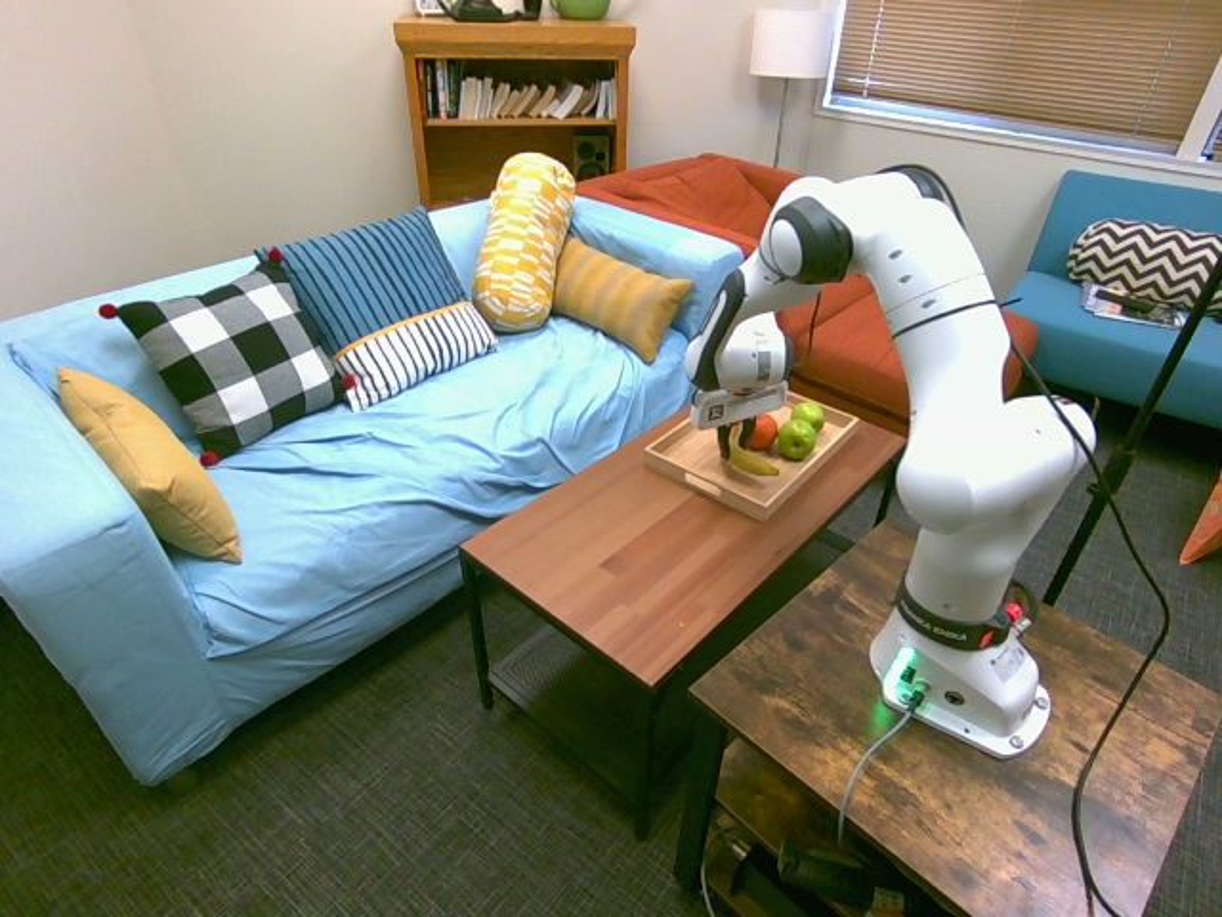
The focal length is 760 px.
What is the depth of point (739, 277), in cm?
110.7
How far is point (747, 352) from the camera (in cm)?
123.7
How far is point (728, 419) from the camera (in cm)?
143.2
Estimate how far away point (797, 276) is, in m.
1.044
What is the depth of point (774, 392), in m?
1.447
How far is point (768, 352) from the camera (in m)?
1.241
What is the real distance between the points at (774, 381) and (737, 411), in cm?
17.1
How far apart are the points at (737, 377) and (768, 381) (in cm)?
5.9
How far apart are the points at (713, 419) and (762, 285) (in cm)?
37.6
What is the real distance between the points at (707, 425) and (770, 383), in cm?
18.2
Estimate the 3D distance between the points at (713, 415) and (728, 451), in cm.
11.3
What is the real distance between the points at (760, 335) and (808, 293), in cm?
18.8
